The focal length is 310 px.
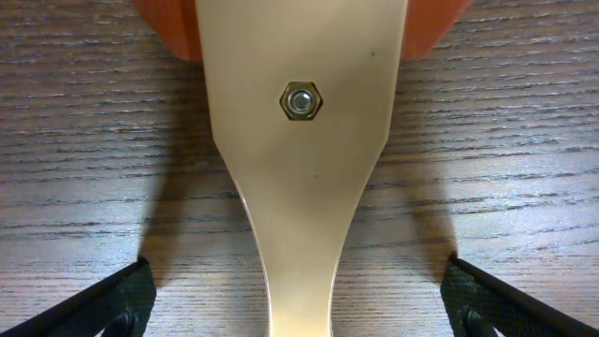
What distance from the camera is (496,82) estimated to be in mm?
70

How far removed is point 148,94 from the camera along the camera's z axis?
7.1 cm

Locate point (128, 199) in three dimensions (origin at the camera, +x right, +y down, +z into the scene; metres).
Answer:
(-0.047, 0.008, 0.083)

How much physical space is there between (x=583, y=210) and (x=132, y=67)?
12.4 cm

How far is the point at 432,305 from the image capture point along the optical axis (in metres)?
0.10

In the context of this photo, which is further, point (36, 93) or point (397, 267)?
point (397, 267)

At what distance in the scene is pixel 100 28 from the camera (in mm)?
64

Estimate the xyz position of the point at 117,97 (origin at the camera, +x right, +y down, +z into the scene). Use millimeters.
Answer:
(-43, -17, 71)

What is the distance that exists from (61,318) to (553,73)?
0.12 m

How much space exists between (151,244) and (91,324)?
0.085 ft

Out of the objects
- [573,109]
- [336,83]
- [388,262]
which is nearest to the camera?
[336,83]

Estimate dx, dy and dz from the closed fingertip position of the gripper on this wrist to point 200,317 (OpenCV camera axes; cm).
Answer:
(-3.4, 1.8, 1.0)

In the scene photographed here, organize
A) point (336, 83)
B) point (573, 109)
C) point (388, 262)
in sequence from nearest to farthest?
point (336, 83), point (573, 109), point (388, 262)

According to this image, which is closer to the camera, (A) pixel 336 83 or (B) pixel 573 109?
(A) pixel 336 83

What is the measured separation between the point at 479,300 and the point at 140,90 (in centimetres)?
9.7

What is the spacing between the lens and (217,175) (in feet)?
0.26

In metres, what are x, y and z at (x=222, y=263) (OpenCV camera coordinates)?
(-0.024, 0.029, 0.094)

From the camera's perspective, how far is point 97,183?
81 mm

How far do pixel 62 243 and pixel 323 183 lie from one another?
0.08m

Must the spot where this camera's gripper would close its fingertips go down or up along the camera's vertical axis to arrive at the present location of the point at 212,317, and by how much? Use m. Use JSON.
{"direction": "down", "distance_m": 0.018}

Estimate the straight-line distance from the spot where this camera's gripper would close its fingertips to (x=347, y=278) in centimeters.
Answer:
1.6

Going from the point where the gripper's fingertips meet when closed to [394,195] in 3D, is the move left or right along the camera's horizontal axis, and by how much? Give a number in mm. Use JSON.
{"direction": "right", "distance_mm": 27}

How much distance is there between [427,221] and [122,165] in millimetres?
85

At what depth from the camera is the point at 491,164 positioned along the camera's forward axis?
0.08m

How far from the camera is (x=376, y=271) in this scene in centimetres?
9.6

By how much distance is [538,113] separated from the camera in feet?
0.24
